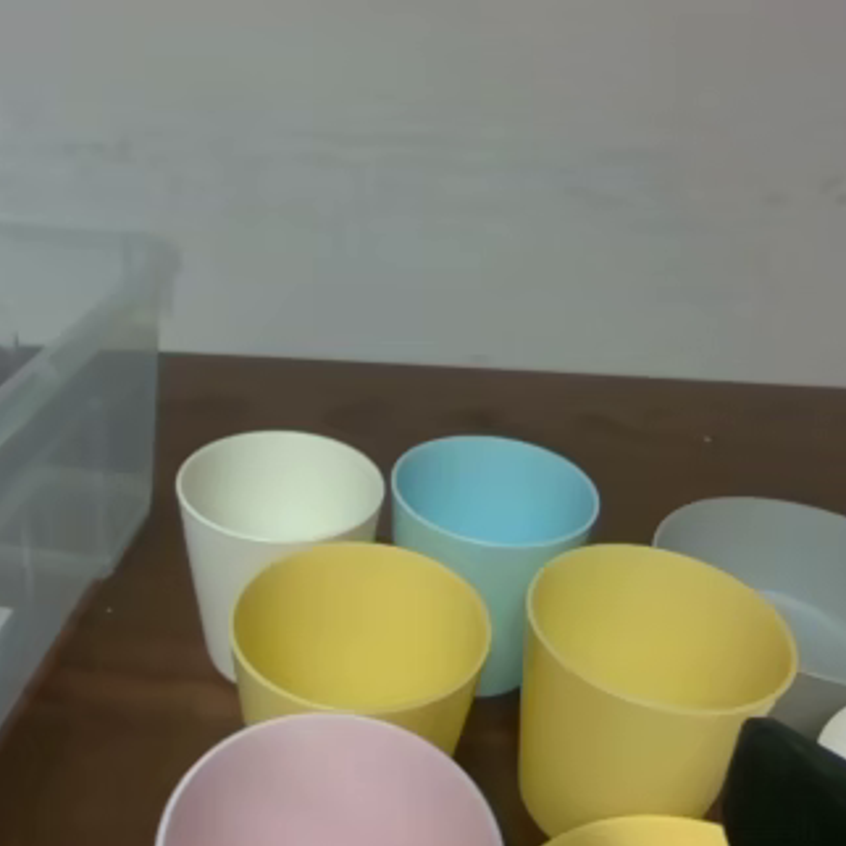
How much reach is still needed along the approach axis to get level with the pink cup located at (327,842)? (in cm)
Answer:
9.6
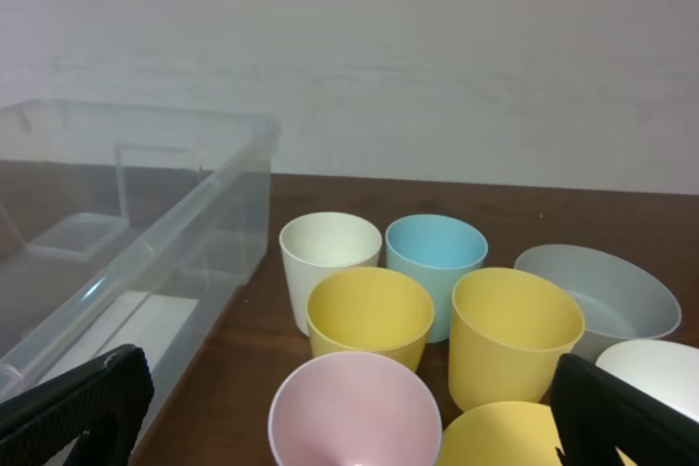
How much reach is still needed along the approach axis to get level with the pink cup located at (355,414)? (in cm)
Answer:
9.6
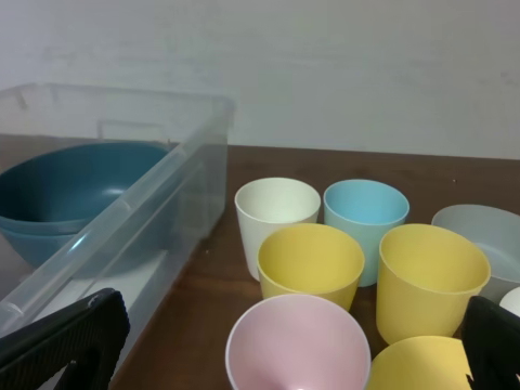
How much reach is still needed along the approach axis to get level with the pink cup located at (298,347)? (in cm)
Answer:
9.6
